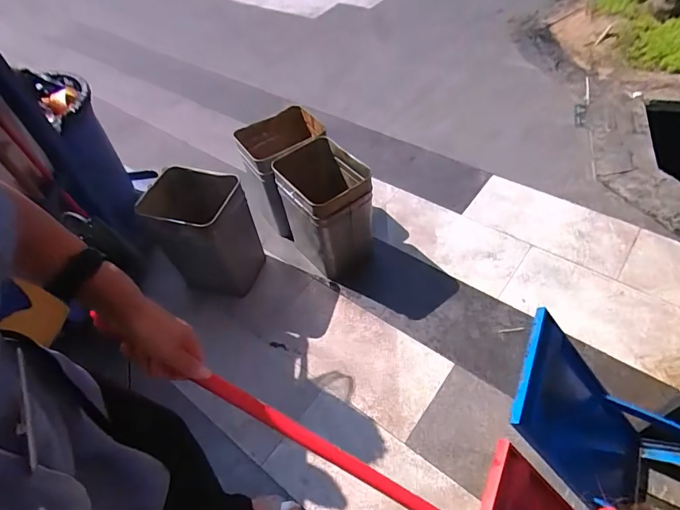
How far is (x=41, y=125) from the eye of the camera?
1.251 m

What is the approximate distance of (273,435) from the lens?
1.223 metres

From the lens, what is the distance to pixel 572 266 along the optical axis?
4.939 feet

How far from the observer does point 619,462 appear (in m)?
1.114

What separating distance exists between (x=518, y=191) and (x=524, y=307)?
0.505 meters

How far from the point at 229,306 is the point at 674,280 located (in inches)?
62.01

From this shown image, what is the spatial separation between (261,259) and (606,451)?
4.269ft

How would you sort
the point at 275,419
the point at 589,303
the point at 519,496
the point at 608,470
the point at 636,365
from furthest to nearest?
the point at 589,303, the point at 636,365, the point at 608,470, the point at 519,496, the point at 275,419

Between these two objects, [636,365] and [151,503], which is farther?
[636,365]

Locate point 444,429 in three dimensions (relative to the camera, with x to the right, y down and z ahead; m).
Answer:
(0.301, 0.502, 1.191)

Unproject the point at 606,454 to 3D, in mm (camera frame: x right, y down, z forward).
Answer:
(723, 541, 1124)

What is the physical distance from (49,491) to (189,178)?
54.09 inches

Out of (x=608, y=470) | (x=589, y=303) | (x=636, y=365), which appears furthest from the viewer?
(x=589, y=303)

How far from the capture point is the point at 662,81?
2210 mm

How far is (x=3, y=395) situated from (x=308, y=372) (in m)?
1.168

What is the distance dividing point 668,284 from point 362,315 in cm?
106.1

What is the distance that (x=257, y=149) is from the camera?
172.6 centimetres

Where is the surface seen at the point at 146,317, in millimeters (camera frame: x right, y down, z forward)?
(-217, 70, 463)

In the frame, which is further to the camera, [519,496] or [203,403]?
[203,403]

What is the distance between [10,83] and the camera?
1.148m

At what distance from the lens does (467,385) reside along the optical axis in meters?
1.265

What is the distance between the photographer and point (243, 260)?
1684 millimetres

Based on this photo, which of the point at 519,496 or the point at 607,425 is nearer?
the point at 519,496
